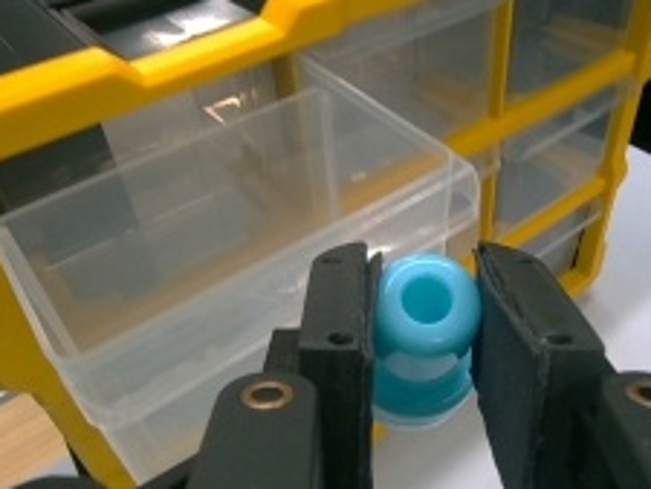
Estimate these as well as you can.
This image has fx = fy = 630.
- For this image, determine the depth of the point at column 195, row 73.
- The point at column 195, row 73 sits about 0.211 m away.
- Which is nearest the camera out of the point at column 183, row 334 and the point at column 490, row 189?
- The point at column 183, row 334 is in front.
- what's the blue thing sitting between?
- the two black gripper fingers
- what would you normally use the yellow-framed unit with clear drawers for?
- It's for storing and sorting small parts.
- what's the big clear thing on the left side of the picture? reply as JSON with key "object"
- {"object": "open clear plastic drawer"}
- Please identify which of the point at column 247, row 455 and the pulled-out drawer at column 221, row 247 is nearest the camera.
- Looks like the point at column 247, row 455.
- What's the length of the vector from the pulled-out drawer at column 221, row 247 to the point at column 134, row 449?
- 0.085 m
